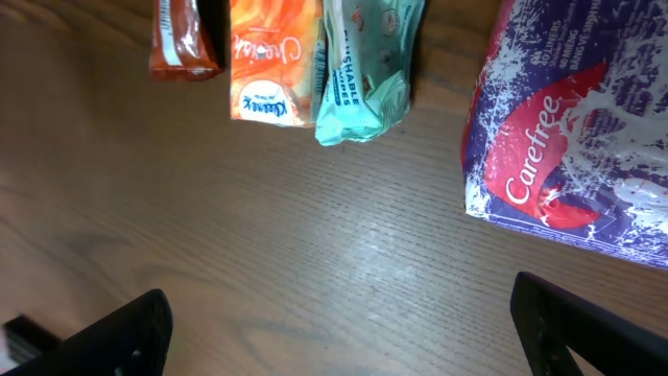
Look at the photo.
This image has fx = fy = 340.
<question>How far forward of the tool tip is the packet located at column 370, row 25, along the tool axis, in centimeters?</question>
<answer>~10.3 centimeters</answer>
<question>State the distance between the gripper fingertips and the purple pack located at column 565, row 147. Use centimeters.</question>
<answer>~9.9 centimeters</answer>
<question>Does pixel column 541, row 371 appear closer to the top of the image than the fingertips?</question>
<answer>No</answer>
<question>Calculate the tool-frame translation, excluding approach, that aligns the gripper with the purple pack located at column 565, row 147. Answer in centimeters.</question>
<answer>Right 8.3 centimeters, then up 3.4 centimeters</answer>
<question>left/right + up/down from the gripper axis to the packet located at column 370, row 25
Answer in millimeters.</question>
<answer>Right 18 millimeters, then up 74 millimeters</answer>
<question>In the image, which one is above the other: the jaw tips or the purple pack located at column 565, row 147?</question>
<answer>The purple pack located at column 565, row 147</answer>
